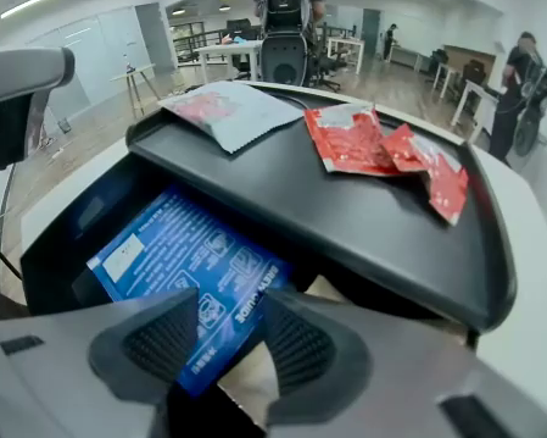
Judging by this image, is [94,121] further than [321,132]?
Yes

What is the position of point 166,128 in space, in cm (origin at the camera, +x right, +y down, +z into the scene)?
(-8.2, -7.1, 11.7)

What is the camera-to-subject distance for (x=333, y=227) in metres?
0.074

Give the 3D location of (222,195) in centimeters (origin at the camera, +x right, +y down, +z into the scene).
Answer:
(-2.4, -1.1, 8.5)

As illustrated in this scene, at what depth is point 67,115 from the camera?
2.087 meters

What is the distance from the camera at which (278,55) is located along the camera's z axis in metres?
0.858

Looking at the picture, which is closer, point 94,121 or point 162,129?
point 162,129

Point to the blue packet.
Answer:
[187,253]

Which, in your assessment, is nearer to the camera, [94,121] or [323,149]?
[323,149]

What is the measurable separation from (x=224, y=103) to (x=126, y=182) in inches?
4.03

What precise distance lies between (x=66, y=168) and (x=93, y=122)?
1.520m

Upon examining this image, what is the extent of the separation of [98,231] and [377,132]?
0.718ft

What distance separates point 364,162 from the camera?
0.308ft

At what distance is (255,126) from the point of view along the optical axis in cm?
10.9

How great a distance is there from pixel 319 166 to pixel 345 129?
0.041 m

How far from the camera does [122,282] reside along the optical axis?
102mm

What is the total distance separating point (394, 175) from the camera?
0.299ft

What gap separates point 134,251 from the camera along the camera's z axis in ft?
0.365
